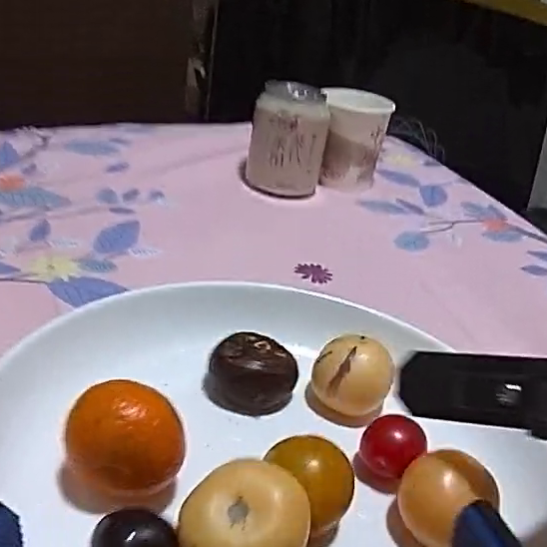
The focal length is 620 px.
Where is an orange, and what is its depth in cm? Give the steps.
Position in the image: (126, 437)
Edge pixels: (71, 410), (180, 465)
Size in the image = √((180 - 71)² + (465 - 410)²) = 122 px
Real size ≈ 4.5 cm
Depth = focal length × real size / size in the image = 620 × 4.5 / 122 = 22.9 cm
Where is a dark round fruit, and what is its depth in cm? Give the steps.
Position in the image: (253, 372)
Edge pixels: (207, 360), (294, 389)
Size in the image = √((294 - 207)² + (389 - 360)²) = 92 px
Real size ≈ 4.2 cm
Depth = focal length × real size / size in the image = 620 × 4.2 / 92 = 28.3 cm
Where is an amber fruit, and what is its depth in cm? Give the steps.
Position in the image: (312, 475)
Edge pixels: (292, 436), (343, 515)
Size in the image = √((343 - 292)² + (515 - 436)²) = 94 px
Real size ≈ 3.5 cm
Depth = focal length × real size / size in the image = 620 × 3.5 / 94 = 23.1 cm
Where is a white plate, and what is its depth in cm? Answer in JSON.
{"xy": [6, 380], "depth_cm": 24.1}
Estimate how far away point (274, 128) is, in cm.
48.6
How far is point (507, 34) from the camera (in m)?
1.343
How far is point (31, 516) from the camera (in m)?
0.217
